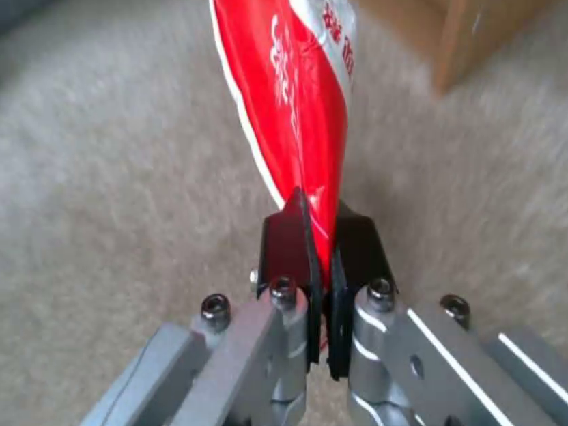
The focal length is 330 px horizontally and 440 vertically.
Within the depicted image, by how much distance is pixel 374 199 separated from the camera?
0.253m

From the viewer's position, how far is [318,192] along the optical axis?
111 mm

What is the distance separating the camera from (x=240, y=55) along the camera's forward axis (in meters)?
0.149

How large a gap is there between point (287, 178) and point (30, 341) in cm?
22.5

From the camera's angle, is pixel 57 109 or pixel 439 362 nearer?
pixel 439 362

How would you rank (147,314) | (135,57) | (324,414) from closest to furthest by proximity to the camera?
(324,414) < (147,314) < (135,57)

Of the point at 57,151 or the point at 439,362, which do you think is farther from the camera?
the point at 57,151

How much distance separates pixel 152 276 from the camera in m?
0.250

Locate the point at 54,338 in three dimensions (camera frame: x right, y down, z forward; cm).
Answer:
(-16.6, 6.8, 24.0)

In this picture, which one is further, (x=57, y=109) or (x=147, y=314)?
(x=57, y=109)

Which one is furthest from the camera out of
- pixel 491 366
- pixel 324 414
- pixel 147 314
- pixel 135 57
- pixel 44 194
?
pixel 135 57

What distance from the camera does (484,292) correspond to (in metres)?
0.214

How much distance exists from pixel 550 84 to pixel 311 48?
278mm

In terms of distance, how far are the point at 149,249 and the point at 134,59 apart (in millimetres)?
186

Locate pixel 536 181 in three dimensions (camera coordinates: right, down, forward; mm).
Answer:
(185, -18, 242)

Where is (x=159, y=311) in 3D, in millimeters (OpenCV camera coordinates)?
(-89, 53, 238)

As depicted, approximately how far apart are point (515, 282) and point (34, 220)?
1.225 feet

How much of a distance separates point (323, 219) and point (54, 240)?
26.2 centimetres

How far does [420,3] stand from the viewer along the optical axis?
0.280 m

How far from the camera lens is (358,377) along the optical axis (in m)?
0.098

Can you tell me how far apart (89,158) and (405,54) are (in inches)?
12.01

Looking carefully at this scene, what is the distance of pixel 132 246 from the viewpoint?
0.263m

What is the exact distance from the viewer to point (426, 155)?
0.864ft
